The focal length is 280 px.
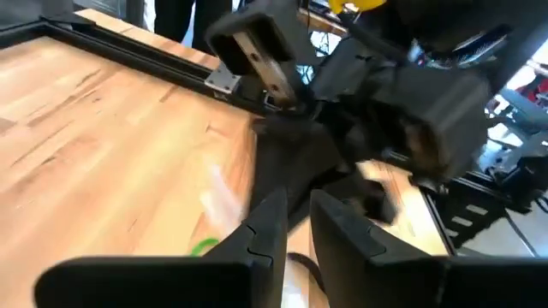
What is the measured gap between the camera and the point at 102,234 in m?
0.260

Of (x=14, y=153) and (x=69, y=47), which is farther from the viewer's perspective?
(x=69, y=47)

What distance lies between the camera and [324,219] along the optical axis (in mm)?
84

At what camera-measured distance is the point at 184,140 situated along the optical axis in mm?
401

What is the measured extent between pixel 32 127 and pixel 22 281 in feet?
0.640

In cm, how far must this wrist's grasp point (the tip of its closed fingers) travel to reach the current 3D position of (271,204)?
2.4

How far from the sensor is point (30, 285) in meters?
0.213

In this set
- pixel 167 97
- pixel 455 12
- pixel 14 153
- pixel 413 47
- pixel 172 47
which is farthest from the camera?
pixel 172 47

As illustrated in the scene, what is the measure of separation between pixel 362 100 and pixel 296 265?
213 millimetres

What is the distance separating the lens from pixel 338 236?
7.2 cm

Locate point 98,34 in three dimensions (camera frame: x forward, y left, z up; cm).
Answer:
(51.0, 33.1, 22.6)

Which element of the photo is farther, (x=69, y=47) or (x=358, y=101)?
(x=69, y=47)

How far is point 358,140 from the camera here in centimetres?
16.9

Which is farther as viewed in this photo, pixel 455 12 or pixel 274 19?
pixel 455 12

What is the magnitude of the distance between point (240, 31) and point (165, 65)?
433mm

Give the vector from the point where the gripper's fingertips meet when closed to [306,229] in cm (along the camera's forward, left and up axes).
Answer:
(24.4, -2.9, -7.4)

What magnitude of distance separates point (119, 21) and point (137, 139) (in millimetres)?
403

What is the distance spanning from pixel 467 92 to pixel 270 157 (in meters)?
0.112

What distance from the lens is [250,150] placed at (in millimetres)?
438

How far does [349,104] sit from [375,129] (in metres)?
0.023

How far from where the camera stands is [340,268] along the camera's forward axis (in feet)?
0.238

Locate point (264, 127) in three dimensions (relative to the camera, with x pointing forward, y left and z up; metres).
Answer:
(0.182, 0.008, 0.019)

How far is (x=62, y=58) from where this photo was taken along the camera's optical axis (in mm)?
446

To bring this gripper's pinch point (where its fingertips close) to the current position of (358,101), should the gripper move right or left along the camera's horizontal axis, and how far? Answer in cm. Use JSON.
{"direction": "right", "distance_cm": 3.9}

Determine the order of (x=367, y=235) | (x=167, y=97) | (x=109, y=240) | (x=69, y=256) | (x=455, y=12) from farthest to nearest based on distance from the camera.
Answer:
(x=167, y=97) → (x=109, y=240) → (x=69, y=256) → (x=455, y=12) → (x=367, y=235)

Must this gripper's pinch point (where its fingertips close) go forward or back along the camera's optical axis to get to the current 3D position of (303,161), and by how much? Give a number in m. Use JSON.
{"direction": "forward", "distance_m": 0.058}

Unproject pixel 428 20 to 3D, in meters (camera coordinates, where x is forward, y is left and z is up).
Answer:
(0.170, -0.094, 0.084)
